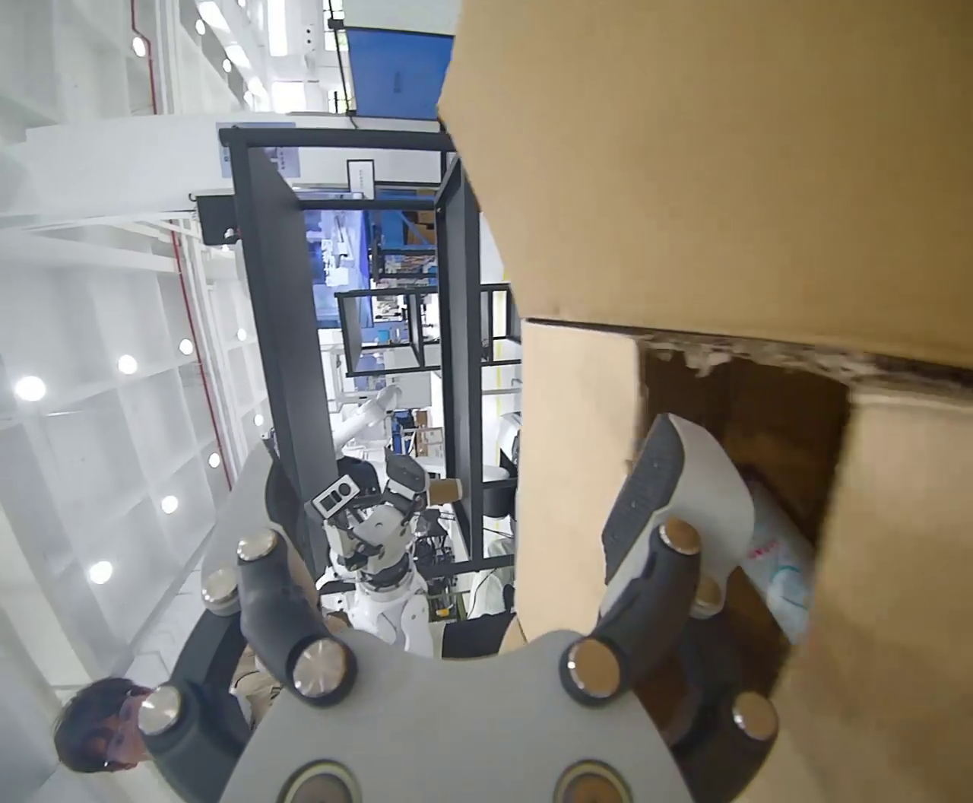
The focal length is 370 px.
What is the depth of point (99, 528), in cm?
319.7
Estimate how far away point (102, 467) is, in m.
3.319
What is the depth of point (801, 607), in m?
0.177
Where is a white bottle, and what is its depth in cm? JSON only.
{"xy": [778, 564], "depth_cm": 19.0}
